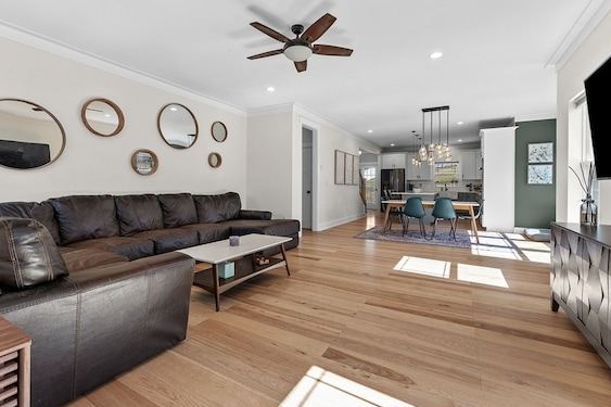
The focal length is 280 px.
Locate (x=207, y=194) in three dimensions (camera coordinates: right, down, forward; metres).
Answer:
(-1.67, -0.15, 4.69)

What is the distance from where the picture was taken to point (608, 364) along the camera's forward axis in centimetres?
151

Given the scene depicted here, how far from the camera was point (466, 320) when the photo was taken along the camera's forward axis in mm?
2168

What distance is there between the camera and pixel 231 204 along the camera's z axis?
466 centimetres

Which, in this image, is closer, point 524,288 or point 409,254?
point 524,288

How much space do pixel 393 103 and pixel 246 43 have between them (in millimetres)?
3184

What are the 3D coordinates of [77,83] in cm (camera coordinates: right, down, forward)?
(-262, -138, 307)

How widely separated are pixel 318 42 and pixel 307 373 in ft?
10.0

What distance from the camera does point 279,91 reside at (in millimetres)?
4489

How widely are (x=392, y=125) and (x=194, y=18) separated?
5.50 metres

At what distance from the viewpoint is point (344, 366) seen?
5.29 feet

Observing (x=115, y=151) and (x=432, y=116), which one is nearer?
(x=115, y=151)

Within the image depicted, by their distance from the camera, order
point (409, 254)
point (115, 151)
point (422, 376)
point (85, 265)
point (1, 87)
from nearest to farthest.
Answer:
point (422, 376) < point (85, 265) < point (1, 87) < point (115, 151) < point (409, 254)

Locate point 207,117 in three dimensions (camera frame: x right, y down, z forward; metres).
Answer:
(-1.70, -1.49, 4.75)

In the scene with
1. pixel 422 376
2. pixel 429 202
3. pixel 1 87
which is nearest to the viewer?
pixel 422 376

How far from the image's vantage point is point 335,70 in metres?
3.66

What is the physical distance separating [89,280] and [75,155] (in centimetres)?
261

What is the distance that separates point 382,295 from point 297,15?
2642 millimetres

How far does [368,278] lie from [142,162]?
3.33 metres

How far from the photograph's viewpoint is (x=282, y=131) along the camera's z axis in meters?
5.26

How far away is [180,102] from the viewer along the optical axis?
4271 mm

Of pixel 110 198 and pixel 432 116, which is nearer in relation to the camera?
pixel 110 198

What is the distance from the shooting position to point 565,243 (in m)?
2.05
